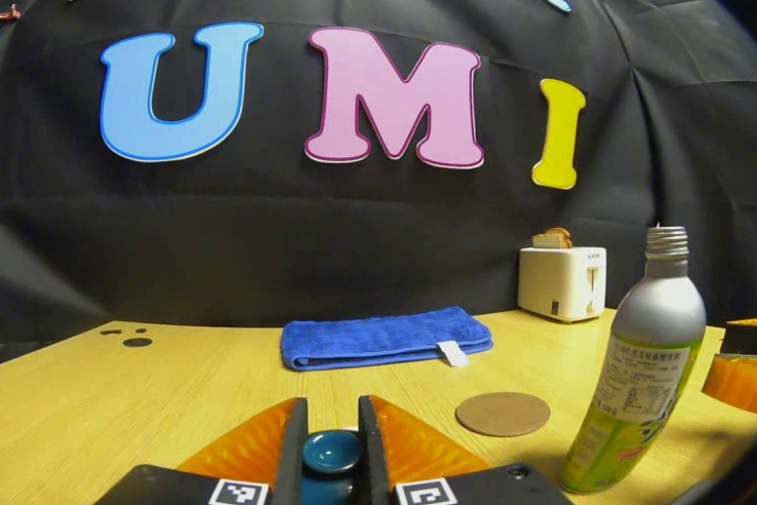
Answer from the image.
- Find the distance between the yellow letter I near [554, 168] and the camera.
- about 631 mm
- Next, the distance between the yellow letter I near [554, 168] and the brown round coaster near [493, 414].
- about 663 mm
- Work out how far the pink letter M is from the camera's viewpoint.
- about 534 mm
